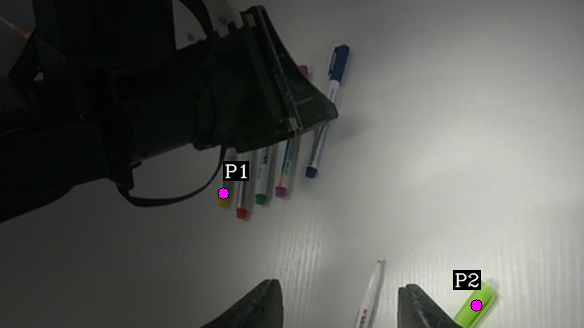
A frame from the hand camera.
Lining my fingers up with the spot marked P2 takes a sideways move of 84 mm to the right.
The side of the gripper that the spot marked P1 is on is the left.
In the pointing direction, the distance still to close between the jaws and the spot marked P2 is 100 mm.
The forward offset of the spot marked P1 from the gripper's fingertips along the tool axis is 255 mm.
